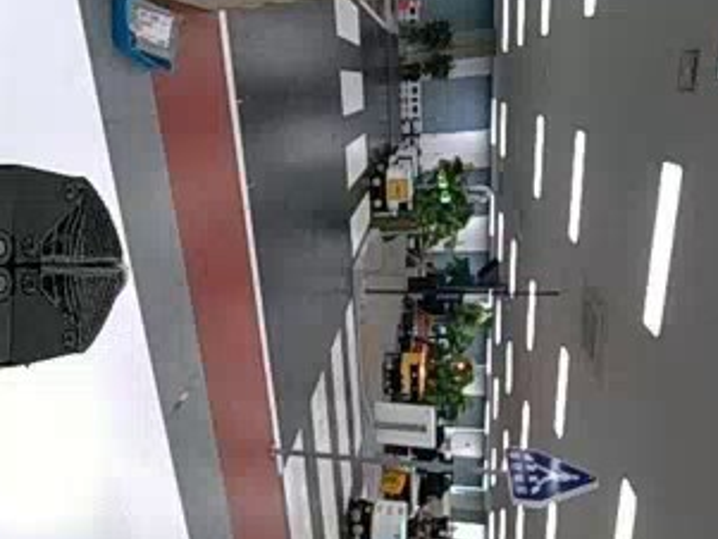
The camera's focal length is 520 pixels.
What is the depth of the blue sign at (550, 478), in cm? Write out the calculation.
Real size ≈ 47.0 cm
Opposite edges: (511, 478), (595, 478)
Size in pixels = 595 - 511 = 84 px
Depth = focal length * real size / size in pixels = 520 * 47.0 / 84 = 291.0 cm
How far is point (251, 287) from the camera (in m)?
3.246
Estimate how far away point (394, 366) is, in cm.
953.0
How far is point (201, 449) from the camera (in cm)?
253.2
